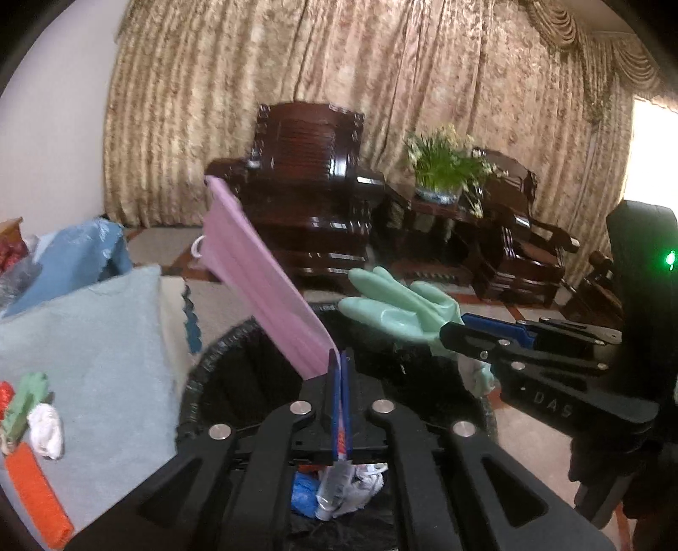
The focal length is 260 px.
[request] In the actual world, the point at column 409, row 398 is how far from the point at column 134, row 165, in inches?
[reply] 95.7in.
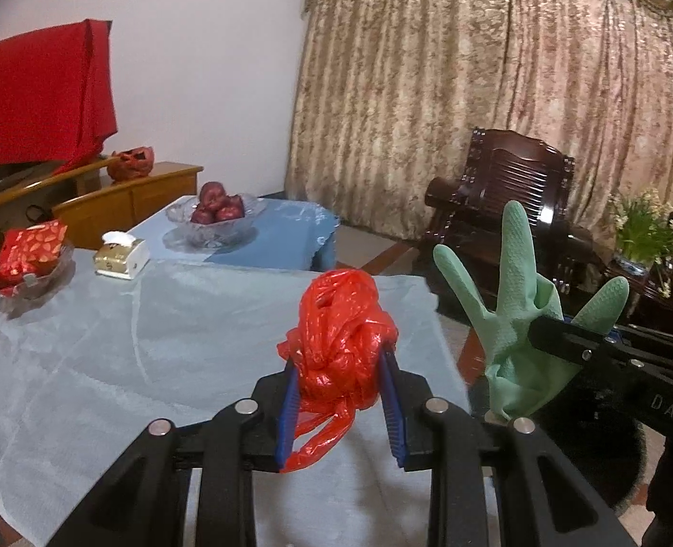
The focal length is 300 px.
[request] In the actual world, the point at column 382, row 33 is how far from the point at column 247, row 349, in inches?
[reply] 93.7in.
